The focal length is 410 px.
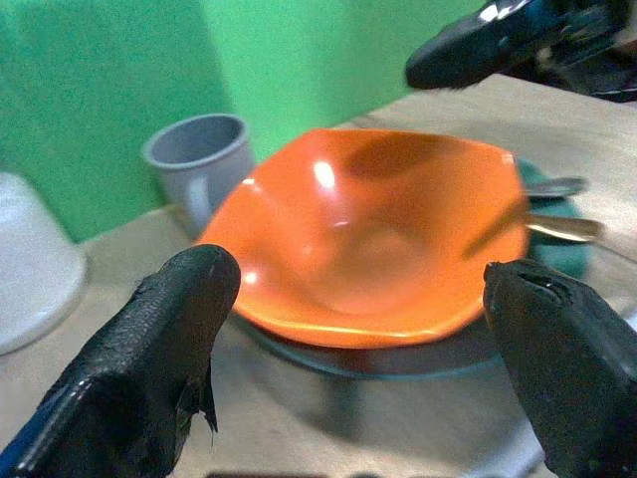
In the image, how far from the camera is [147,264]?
0.336m

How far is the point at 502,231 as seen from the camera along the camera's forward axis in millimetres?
224

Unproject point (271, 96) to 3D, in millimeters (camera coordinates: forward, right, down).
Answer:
(404, -49, -141)

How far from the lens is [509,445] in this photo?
194 millimetres

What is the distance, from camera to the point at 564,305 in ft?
0.236

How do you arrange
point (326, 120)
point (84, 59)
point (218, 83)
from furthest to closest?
point (326, 120)
point (218, 83)
point (84, 59)

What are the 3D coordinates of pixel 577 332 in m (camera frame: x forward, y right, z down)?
(0.067, 0.042, 0.015)

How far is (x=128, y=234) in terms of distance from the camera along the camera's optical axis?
370mm

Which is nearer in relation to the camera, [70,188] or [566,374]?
[566,374]

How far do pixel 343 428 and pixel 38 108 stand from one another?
0.309 meters

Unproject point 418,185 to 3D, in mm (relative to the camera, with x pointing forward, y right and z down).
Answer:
(290, 69, -38)

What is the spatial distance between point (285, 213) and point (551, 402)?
240 mm

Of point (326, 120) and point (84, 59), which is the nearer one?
point (84, 59)

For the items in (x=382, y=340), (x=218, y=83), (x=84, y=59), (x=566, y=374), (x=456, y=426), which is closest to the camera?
(x=566, y=374)

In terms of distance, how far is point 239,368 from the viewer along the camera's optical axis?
0.249m

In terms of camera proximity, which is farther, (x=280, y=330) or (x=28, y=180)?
(x=28, y=180)

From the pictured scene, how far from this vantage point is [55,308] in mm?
295

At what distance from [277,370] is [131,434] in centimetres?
18.9

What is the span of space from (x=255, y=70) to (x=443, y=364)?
0.308 metres

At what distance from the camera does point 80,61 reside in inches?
11.89

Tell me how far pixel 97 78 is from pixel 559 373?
0.354m

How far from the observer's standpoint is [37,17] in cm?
27.8

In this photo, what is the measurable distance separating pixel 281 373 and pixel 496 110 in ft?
1.197
